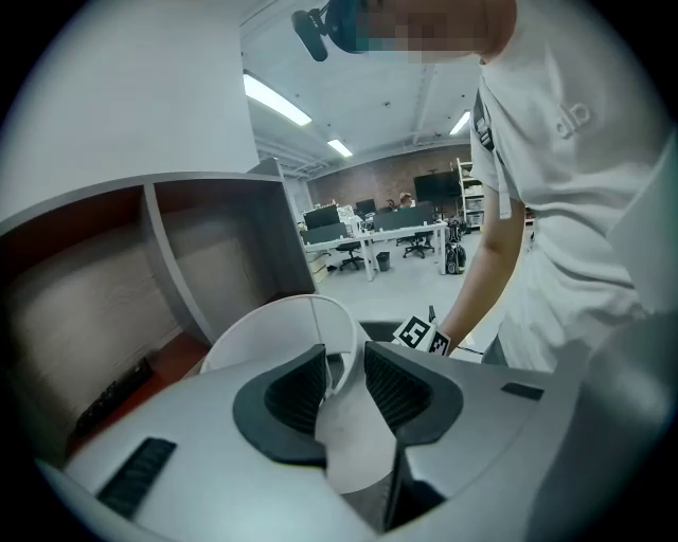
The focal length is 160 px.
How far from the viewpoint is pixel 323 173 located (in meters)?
5.039

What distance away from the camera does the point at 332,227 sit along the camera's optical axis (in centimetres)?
262.6

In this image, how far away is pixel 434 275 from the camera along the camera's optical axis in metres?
2.372

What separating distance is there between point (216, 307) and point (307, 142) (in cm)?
425.4

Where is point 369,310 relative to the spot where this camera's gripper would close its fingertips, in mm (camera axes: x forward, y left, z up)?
(1912, -366, -506)

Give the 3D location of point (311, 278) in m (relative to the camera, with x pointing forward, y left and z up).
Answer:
(0.393, 0.071, -0.028)

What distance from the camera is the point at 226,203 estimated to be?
0.306 metres

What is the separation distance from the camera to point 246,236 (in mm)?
367

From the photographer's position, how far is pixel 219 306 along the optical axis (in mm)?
284

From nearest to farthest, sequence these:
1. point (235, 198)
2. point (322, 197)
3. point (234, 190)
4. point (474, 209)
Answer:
point (234, 190)
point (235, 198)
point (474, 209)
point (322, 197)

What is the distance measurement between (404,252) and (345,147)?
2.861 m

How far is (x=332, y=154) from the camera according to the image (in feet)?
13.752

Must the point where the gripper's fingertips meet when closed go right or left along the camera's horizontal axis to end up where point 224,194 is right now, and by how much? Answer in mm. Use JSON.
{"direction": "left", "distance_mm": 231}

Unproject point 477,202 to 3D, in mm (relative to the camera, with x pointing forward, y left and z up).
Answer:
(3611, -3969, 1899)

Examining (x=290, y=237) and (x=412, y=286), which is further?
(x=412, y=286)

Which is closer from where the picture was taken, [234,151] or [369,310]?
[234,151]

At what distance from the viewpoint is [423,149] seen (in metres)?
3.978

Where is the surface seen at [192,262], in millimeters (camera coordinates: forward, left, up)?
(240, 281, 11)

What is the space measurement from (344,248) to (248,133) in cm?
281.2

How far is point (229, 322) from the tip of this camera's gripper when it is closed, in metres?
0.320

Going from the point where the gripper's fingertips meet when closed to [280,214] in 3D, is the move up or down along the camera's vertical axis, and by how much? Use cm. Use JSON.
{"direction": "up", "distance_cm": 17.7}

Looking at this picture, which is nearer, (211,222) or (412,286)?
(211,222)

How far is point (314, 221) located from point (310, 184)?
3529 mm

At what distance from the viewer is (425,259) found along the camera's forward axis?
9.707ft

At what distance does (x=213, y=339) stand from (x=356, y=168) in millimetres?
5696

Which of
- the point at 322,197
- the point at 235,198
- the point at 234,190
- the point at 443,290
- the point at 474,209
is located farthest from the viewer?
the point at 322,197

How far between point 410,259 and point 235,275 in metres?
3.251
